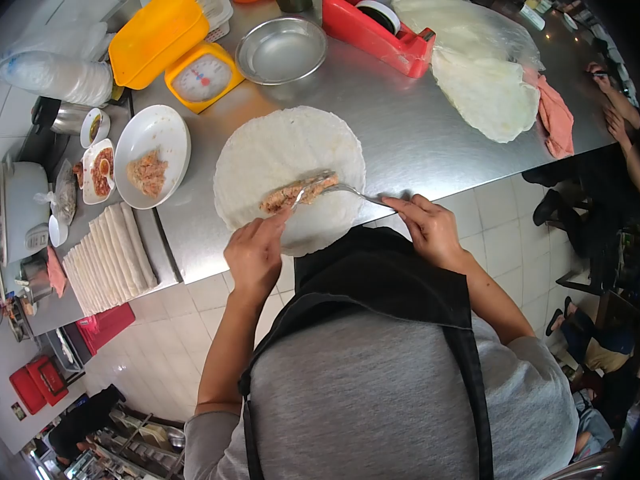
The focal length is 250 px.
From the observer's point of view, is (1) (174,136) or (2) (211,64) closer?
(2) (211,64)

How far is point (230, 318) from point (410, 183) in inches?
13.68

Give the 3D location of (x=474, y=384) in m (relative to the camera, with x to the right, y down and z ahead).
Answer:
(0.120, 0.106, 0.136)

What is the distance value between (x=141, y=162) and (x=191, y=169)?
10.9 centimetres

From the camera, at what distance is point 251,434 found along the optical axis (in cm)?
15.5

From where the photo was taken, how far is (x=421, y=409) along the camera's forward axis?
0.14m

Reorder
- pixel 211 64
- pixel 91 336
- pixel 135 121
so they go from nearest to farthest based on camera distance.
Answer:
1. pixel 211 64
2. pixel 135 121
3. pixel 91 336

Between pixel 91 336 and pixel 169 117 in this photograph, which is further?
pixel 91 336

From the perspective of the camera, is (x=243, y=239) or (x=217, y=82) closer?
(x=243, y=239)

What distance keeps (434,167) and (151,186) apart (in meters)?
0.52

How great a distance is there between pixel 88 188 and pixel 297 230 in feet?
1.76

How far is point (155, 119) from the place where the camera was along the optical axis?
0.37 metres

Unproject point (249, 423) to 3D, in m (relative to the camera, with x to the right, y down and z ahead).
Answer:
(-0.058, 0.161, 0.165)

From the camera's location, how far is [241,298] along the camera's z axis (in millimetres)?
318

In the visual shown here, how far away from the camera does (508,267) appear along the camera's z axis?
3.901 feet

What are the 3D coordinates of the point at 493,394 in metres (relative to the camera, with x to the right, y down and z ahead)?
(0.142, 0.119, 0.130)

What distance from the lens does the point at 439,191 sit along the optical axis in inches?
14.85

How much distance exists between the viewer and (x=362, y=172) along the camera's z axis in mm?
380

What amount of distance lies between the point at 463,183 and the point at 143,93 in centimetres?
69.1

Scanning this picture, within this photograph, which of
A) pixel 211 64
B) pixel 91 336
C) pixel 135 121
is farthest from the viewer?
pixel 91 336

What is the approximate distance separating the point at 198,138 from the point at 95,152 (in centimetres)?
31.2

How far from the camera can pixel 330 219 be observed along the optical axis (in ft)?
1.30

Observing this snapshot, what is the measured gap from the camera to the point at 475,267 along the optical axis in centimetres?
32.1
